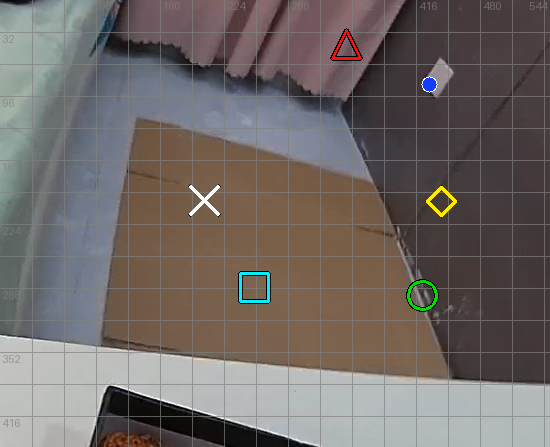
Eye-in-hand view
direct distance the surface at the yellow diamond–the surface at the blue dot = 0.37 m
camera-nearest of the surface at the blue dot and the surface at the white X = the surface at the white X
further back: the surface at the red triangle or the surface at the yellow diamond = the surface at the red triangle
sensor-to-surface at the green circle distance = 1.15 m
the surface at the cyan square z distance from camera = 0.96 m
